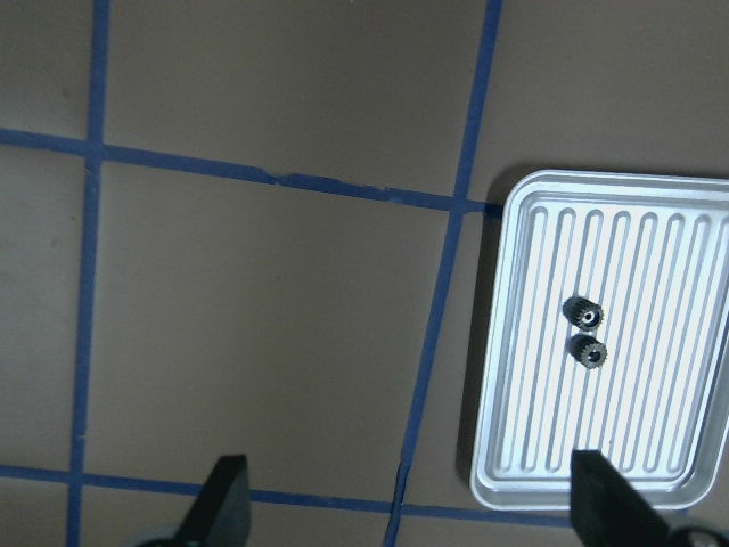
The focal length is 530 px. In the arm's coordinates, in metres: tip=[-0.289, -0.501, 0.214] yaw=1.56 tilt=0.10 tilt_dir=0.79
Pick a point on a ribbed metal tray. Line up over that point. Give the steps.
Ribbed metal tray: at (636, 244)
Going straight down, the gripper lands at: (362, 300)
Gap right in the picture ≈ 0.197 m
Gap up in the picture ≈ 0.034 m
Picture right, in the arm's axes = (cos(yaw), sin(yaw)) = (cos(1.56), sin(1.56)) = (0.011, 1.000)
Picture up, in the arm's axes = (-sin(yaw), cos(yaw)) = (-1.000, 0.011)
Move = gap right * picture right + gap up * picture up = 0.197 * (0.011, 1.000) + 0.034 * (-1.000, 0.011) = (-0.032, 0.197) m
Target = tip + move = (-0.289, -0.501) + (-0.032, 0.197) = (-0.321, -0.304) m
Length of the move = sqrt((-0.032)^2 + 0.197^2) = 0.200 m
Already lined up (within 0.02 m)? 0.200 >= 0.02, so no
